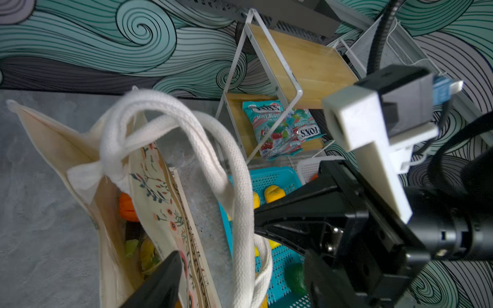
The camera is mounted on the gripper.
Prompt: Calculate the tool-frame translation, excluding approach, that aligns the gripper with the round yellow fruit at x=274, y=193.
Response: right by 10.2 cm, then down by 23.5 cm

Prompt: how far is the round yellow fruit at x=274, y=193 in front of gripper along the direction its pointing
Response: 35.8 cm

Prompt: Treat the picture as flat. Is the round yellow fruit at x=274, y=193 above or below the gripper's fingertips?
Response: above

